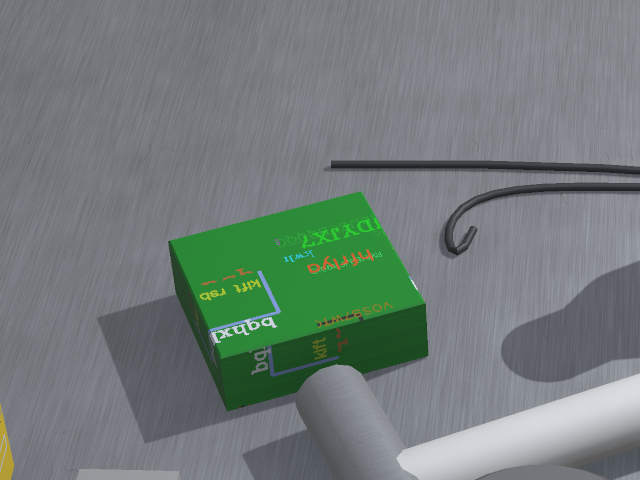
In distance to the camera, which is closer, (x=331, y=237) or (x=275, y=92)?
(x=331, y=237)

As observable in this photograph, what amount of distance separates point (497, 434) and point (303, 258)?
0.392ft

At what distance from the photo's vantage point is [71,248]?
0.90m

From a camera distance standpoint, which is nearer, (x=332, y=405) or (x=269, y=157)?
(x=332, y=405)

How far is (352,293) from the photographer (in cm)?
82.1

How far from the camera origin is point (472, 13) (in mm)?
1011

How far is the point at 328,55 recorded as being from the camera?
0.99 metres

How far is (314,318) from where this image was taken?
2.664ft

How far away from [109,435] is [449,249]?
160 mm

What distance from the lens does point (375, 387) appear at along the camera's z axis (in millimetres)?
821

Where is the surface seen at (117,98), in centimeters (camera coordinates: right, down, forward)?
(-9.0, -6.3, 97.9)

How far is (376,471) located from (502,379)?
8.9 centimetres

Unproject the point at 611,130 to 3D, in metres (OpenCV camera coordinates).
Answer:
(0.123, -0.046, 0.934)

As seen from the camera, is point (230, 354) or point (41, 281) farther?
point (41, 281)

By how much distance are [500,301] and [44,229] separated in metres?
0.19

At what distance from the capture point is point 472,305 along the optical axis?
85.3 centimetres

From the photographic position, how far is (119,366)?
841 mm
